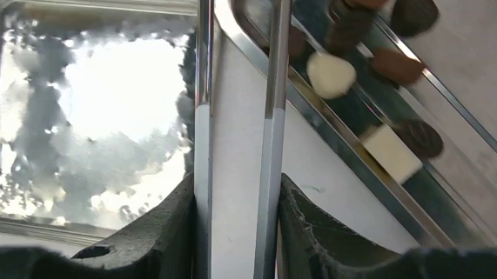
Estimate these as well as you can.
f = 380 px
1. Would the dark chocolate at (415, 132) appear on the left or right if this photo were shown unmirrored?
right
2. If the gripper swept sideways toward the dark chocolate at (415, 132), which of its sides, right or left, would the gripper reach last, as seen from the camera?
right
